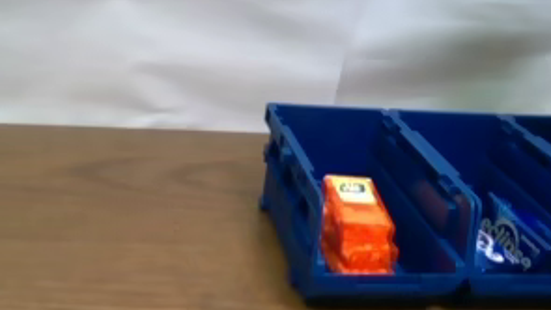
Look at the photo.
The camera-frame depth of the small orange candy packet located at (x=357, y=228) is 41.8 centimeters.
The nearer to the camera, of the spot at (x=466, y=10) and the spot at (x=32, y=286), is the spot at (x=32, y=286).
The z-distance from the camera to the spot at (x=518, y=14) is 64.8 centimeters.
